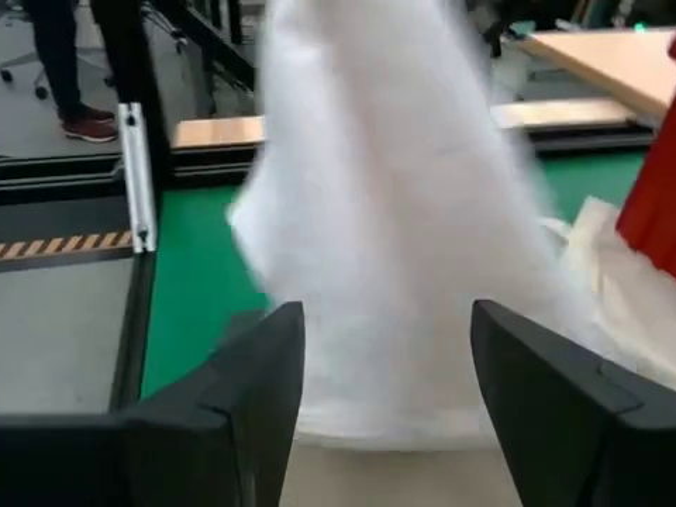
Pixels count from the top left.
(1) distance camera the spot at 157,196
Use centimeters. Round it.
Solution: roughly 51 centimetres
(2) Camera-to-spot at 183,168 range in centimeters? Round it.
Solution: roughly 54 centimetres
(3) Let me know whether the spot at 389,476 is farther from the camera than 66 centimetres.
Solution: no
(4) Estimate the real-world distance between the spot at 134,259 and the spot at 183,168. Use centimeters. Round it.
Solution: roughly 15 centimetres
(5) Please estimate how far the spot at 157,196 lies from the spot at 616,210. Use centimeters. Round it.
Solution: roughly 52 centimetres
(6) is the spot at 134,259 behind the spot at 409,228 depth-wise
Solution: yes
